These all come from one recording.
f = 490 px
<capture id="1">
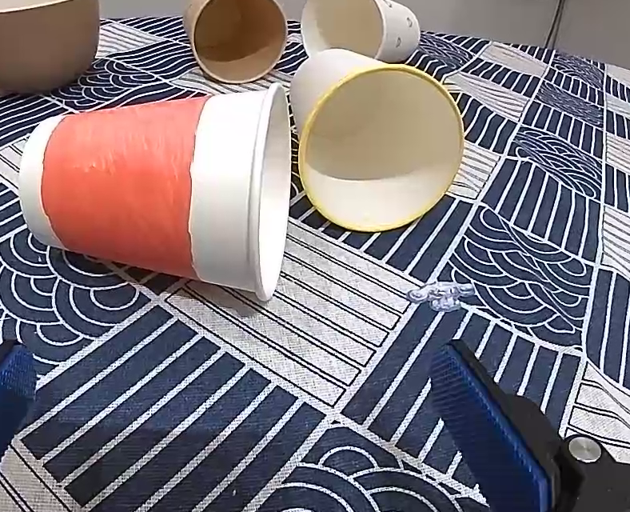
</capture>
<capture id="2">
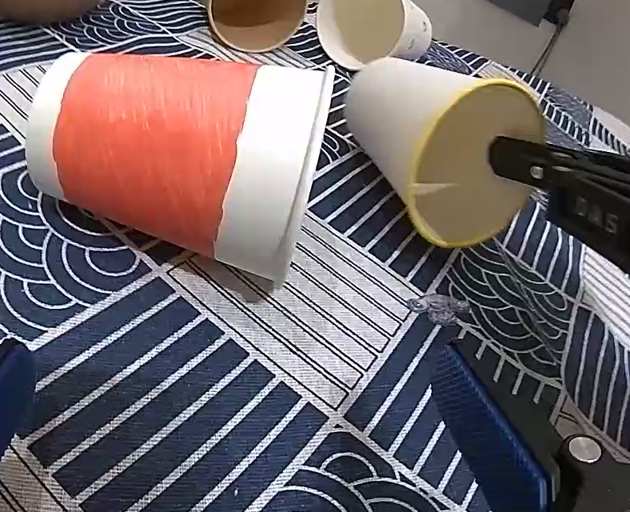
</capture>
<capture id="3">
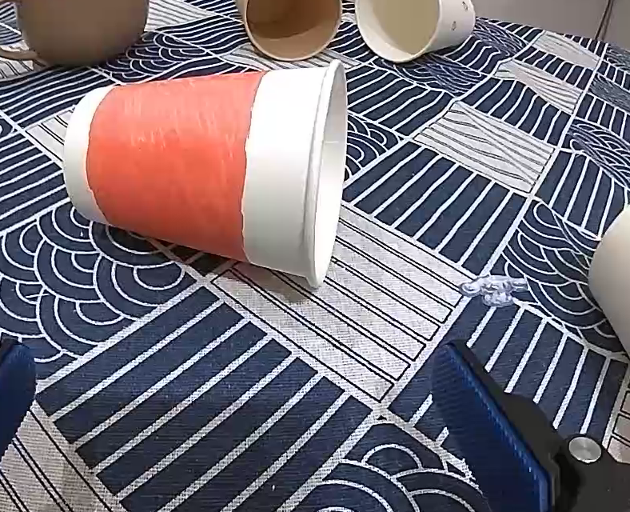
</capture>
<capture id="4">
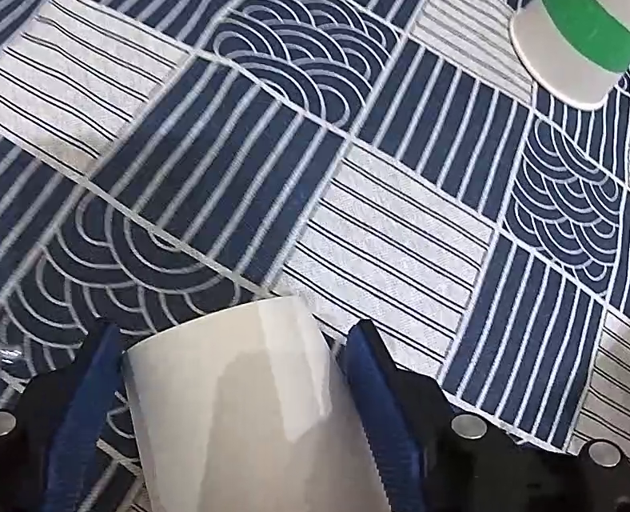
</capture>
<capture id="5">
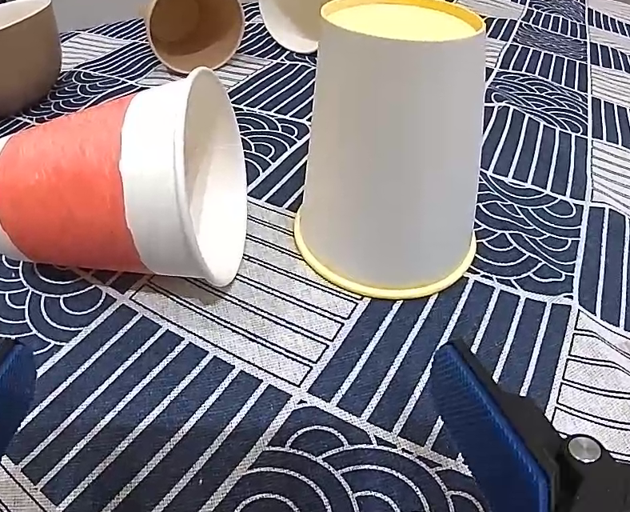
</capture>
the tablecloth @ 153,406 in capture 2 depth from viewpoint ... 0.129m.
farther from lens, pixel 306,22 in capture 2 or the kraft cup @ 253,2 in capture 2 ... Pixel 306,22 in capture 2.
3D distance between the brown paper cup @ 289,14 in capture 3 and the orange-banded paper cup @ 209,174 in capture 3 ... 0.251m.
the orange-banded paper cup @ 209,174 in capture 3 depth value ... 0.140m.
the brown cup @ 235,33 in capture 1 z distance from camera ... 0.344m.
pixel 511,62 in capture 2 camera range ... 1.113m.
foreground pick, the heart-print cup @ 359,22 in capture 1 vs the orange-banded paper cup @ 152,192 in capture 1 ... The orange-banded paper cup.
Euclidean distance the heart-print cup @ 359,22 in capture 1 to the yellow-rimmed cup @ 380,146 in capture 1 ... 0.170m.
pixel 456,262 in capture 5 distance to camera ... 0.183m.
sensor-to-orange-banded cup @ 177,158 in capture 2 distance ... 0.131m.
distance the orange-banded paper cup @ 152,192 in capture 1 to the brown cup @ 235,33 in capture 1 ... 0.250m.
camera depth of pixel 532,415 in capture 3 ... 0.087m.
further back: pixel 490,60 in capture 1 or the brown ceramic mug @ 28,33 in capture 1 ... Pixel 490,60 in capture 1.
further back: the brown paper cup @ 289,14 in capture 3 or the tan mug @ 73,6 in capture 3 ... The brown paper cup.
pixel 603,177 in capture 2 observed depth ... 0.140m.
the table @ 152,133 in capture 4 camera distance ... 0.177m.
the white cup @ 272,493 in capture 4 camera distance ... 0.098m.
